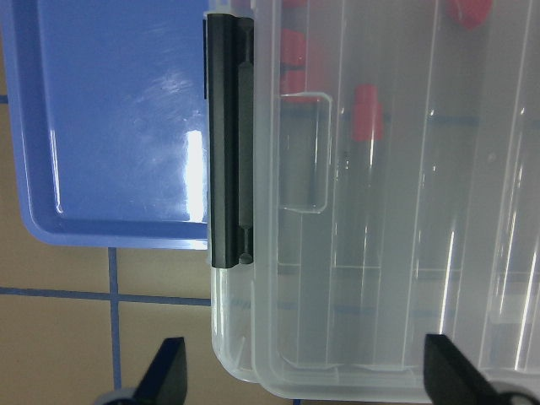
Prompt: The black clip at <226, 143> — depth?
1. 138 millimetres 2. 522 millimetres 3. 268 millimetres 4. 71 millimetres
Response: 3. 268 millimetres

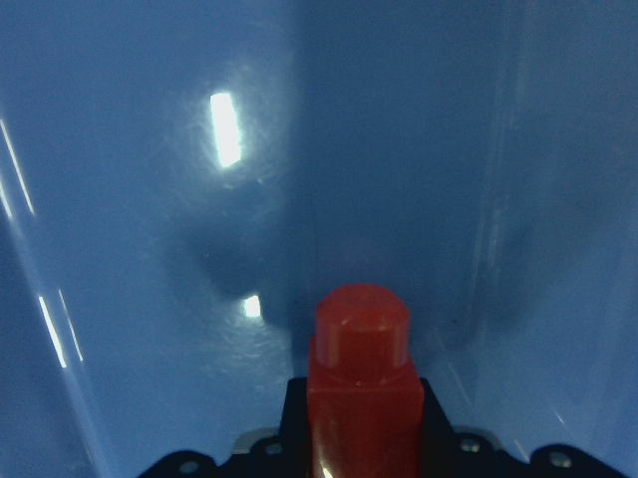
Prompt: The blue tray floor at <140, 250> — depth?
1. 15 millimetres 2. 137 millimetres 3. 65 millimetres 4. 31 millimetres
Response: 2. 137 millimetres

